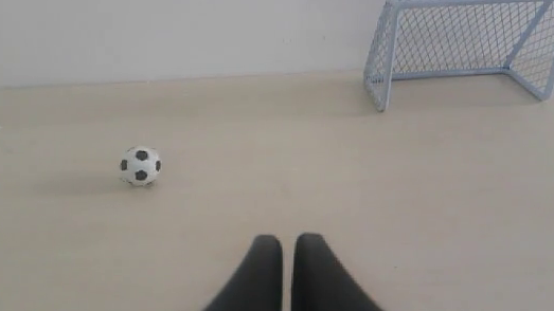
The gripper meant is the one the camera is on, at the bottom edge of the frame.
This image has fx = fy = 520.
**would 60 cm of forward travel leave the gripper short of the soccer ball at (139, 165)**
No

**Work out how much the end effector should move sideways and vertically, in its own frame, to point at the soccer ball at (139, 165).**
Left: 13.7 cm; down: 9.9 cm

